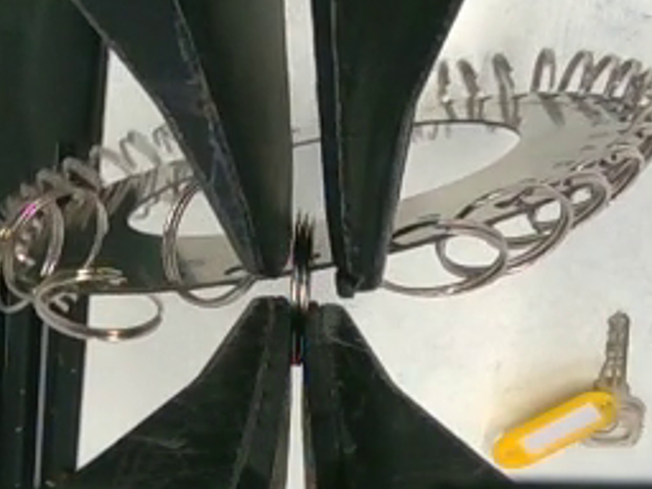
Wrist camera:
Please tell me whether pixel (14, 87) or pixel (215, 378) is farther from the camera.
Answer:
pixel (14, 87)
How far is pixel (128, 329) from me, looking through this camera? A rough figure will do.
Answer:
37 cm
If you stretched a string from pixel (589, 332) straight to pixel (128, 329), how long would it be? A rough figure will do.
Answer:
17 cm
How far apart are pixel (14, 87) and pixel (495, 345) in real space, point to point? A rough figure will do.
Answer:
20 cm
